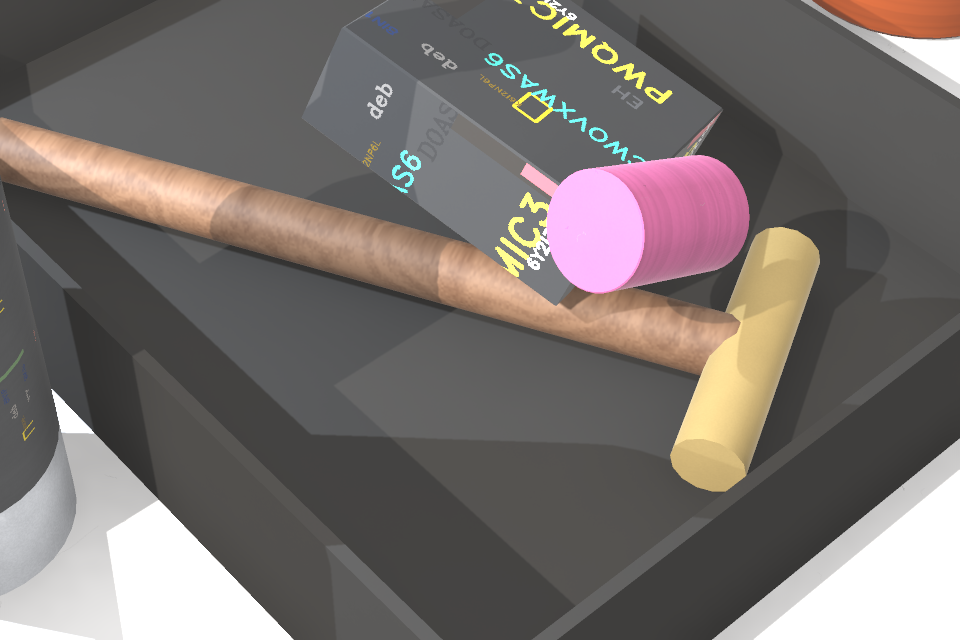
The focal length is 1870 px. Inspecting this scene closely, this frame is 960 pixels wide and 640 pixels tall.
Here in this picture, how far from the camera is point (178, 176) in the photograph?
2.358 feet

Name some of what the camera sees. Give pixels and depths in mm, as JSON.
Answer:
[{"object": "hammer", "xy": [470, 281], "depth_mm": 688}]

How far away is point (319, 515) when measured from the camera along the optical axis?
2.102 feet

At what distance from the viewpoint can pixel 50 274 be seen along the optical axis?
24.30 inches

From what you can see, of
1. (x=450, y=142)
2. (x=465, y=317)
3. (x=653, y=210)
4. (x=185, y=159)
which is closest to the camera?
(x=653, y=210)

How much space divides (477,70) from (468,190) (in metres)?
0.045

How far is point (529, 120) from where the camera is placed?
666 mm

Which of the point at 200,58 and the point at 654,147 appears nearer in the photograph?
the point at 654,147

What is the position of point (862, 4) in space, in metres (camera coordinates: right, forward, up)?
(0.168, 0.818, 0.138)

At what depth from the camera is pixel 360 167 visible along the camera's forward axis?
0.761m

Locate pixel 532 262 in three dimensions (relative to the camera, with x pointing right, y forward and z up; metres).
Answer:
(0.019, 0.667, 0.021)

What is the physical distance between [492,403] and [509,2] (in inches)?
6.21

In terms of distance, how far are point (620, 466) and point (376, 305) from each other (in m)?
0.117

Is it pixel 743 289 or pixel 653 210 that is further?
pixel 743 289

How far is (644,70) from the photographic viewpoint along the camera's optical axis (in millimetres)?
722

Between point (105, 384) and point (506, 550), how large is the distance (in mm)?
147

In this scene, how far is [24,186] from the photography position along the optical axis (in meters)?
0.739

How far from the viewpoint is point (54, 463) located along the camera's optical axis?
612mm
